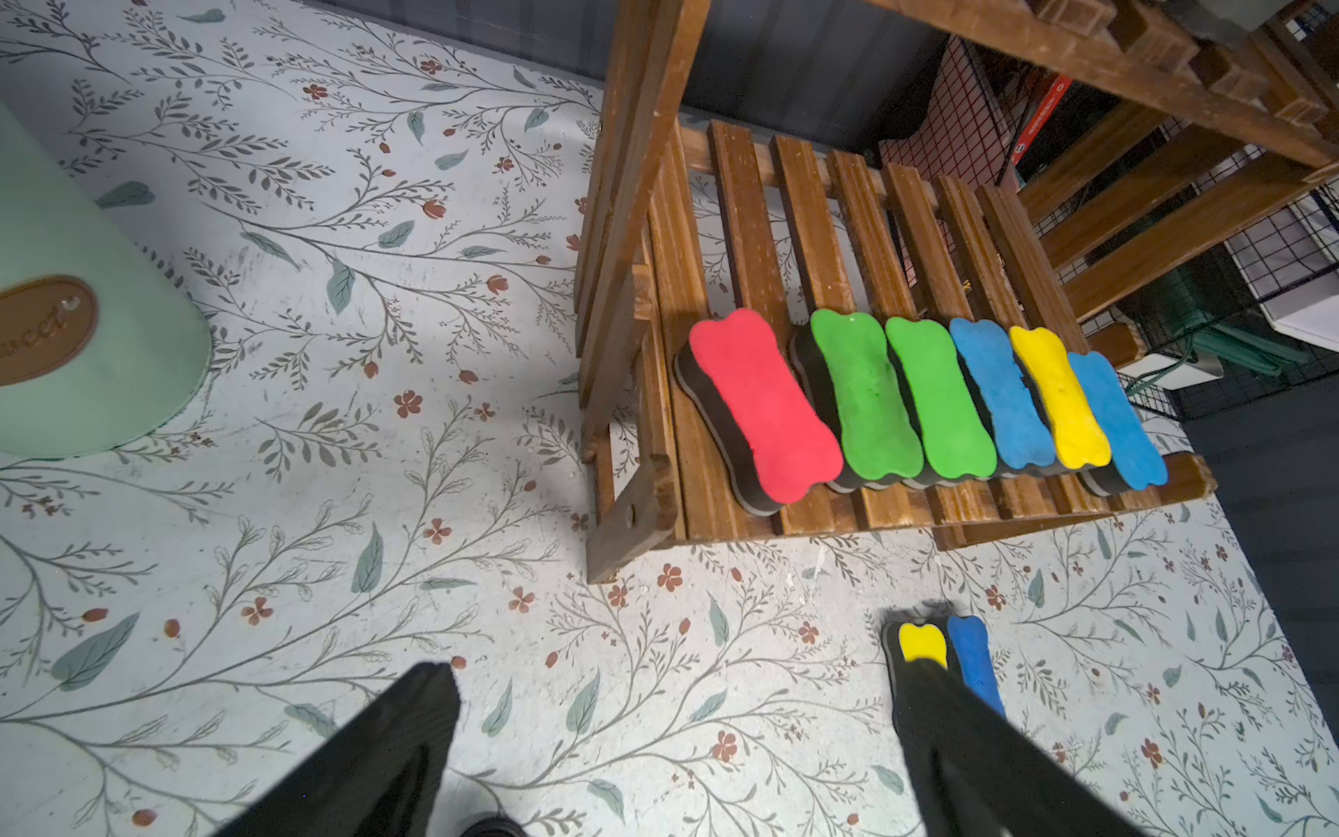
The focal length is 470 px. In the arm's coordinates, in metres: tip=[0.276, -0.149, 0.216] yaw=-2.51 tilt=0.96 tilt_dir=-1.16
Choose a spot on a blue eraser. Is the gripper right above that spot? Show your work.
Blue eraser: pixel (1025, 443)
Going straight down, the gripper lands at: (564, 672)
Error right in the picture ≈ 0.172 m
Error up in the picture ≈ 0.082 m
Picture right, in the arm's axes = (cos(yaw), sin(yaw)) = (cos(-2.51), sin(-2.51)) = (-0.807, -0.590)
Picture up, in the arm's axes = (-sin(yaw), cos(yaw)) = (0.590, -0.807)
Move = error right × picture right + error up × picture up = 0.172 × (-0.807, -0.590) + 0.082 × (0.590, -0.807) = (-0.090, -0.168) m
New position = tip + move = (0.276, -0.149) + (-0.090, -0.168) = (0.186, -0.317) m
Length of the move = √((-0.090)² + (-0.168)²) = 0.191 m
Lined up (within 0.02 m)? 0.191 ≥ 0.02, so no
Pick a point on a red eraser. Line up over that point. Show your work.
Red eraser: pixel (792, 443)
Going straight down, the gripper lands at: (564, 672)
Error right in the picture ≈ 0.054 m
Error up in the picture ≈ 0.067 m
Picture right, in the arm's axes = (cos(yaw), sin(yaw)) = (cos(-2.51), sin(-2.51)) = (-0.807, -0.590)
Picture up, in the arm's axes = (-sin(yaw), cos(yaw)) = (0.590, -0.807)
Move = error right × picture right + error up × picture up = 0.054 × (-0.807, -0.590) + 0.067 × (0.590, -0.807) = (-0.004, -0.086) m
New position = tip + move = (0.276, -0.149) + (-0.004, -0.086) = (0.272, -0.235) m
Length of the move = √((-0.004)² + (-0.086)²) = 0.086 m
Lined up already (within 0.02 m)? 0.086 ≥ 0.02, so no
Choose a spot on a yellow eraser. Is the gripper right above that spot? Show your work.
Yellow eraser: pixel (1081, 440)
Going straight down, the gripper lands at: (564, 672)
Error right in the picture ≈ 0.207 m
Error up in the picture ≈ 0.088 m
Picture right, in the arm's axes = (cos(yaw), sin(yaw)) = (cos(-2.51), sin(-2.51)) = (-0.807, -0.590)
Picture up, in the arm's axes = (-sin(yaw), cos(yaw)) = (0.590, -0.807)
Move = error right × picture right + error up × picture up = 0.207 × (-0.807, -0.590) + 0.088 × (0.590, -0.807) = (-0.115, -0.193) m
New position = tip + move = (0.276, -0.149) + (-0.115, -0.193) = (0.161, -0.342) m
Length of the move = √((-0.115)² + (-0.193)²) = 0.225 m
Lined up (within 0.02 m)? 0.225 ≥ 0.02, so no
